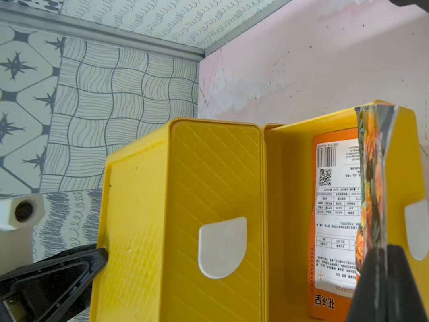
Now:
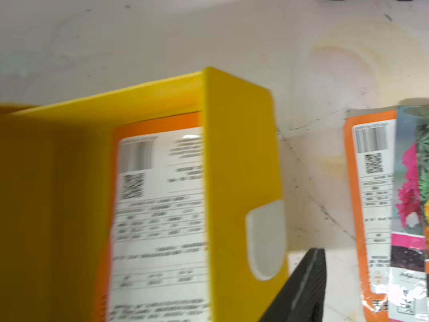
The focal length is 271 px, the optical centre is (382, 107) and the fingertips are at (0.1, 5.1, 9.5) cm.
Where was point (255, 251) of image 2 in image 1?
[410, 237]
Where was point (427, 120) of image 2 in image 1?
out of view
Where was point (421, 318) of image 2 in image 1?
out of view
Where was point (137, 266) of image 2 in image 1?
[330, 232]
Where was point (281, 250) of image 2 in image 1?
[427, 240]
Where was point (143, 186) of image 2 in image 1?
[331, 178]
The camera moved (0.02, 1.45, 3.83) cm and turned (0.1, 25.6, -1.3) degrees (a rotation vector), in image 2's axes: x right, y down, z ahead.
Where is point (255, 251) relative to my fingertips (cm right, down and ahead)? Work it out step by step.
In image 1: (410, 237)
Lens distortion: small
With the camera's turn undone = (410, 237) rotated by (-0.1, -25.6, 1.3) degrees = (282, 244)
Shift in x = 282 − 255 = 27 px
Pixels from centre = 282 − 382 = -100 px
Depth = (focal length × move right − pixels from centre × move ahead) / shift = (271 × 0.02 − (-100) × 3.83) / 27 = (5.42 − (-383)) / 27 = 388.42 / 27 = 14.4 cm
Right of the camera ≈ -6.8 cm
Down from the camera ≈ 7.1 cm
From the fingertips = (right, down, depth) − fingertips = (-6.8, 7.1, 14.4) − (0.1, 5.1, 9.5) = (-6.9, 2.0, 4.9) cm
If I closed now, would that point be between the fingertips? no
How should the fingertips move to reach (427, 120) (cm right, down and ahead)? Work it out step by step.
In image 1: out of view, so can't triangulate
Depth by eye ≈ 24.3 cm
Right of the camera = (x − centre x) × depth / focal length = (427 − 382) × 24.3 / 271 = 4.0 cm
Down from the camera = (y − centre y) × depth / focal length = (120 − 107) × 24.3 / 271 = 1.2 cm
From the fingertips = (right, down, depth) − fingertips = (4.0, 1.2, 24.3) − (0.1, 5.1, 9.5) = (3.9, -3.9, 14.8) cm
If I closed now, would that point be between the fingertips? no
